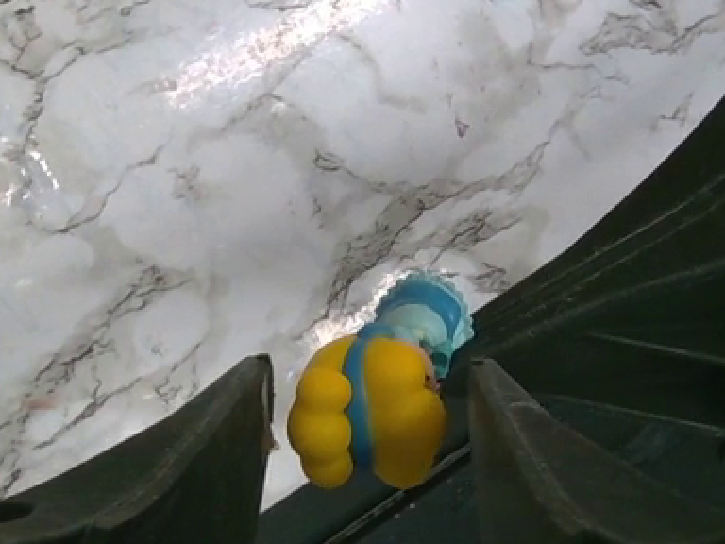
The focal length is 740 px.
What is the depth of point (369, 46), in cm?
33.5
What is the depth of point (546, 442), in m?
0.10
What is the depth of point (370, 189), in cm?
33.9
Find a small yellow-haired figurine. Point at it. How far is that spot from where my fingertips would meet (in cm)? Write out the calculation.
Where the fingertips would meet: pixel (367, 376), depth ≈ 14.9 cm
Small yellow-haired figurine: pixel (367, 410), depth ≈ 13.5 cm
Ahead = object depth - fingertip depth = 13.5 - 14.9 = -1.4 cm
Right of the fingertips ≈ 0.0 cm
Down from the fingertips ≈ 0.5 cm
Straight-line distance = sqrt(ahead^2 + right^2 + down^2) = sqrt((-1.4)^2 + 0.0^2 + 0.5^2) = 1.5 cm
